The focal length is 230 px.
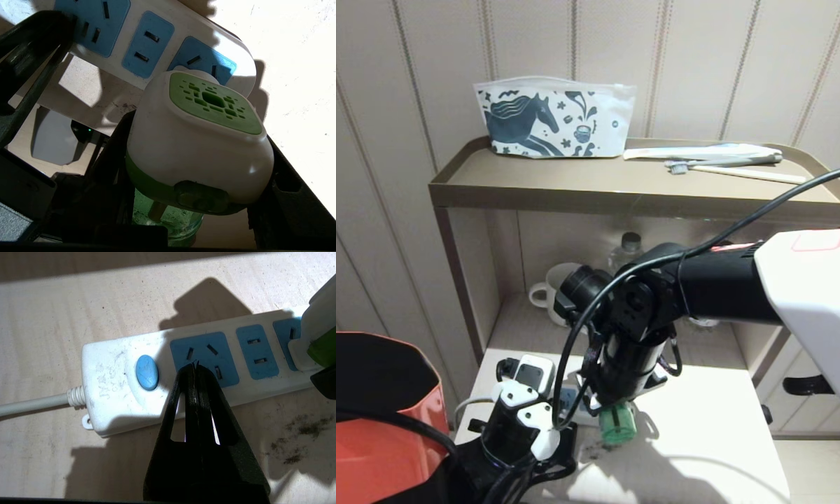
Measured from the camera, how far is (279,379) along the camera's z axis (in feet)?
0.456

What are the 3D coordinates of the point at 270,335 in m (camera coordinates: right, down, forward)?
(0.067, -0.028, 0.146)

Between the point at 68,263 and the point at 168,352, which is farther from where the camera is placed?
the point at 68,263

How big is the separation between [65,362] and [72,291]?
0.207 feet

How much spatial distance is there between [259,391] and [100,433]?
101 millimetres

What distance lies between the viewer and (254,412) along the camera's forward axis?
0.160 metres

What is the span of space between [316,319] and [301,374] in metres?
0.051

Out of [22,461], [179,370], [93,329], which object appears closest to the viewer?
[179,370]

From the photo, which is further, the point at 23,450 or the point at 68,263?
the point at 68,263

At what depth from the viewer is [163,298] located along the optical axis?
0.626 feet

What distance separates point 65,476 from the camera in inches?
5.86

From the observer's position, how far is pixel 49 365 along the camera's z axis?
16.8cm

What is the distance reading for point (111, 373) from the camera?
0.457ft

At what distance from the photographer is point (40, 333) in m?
0.175

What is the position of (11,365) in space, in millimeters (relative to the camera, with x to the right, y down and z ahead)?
(-113, -9, 166)

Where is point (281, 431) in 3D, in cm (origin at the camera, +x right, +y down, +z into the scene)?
(8.1, 3.8, 15.8)

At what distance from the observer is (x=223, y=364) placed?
0.457 feet

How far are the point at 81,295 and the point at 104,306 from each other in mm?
22

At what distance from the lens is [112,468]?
0.496 ft

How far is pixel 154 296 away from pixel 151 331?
0.033 metres

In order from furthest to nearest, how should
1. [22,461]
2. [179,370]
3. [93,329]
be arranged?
1. [93,329]
2. [22,461]
3. [179,370]

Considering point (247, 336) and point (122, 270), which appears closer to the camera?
point (247, 336)
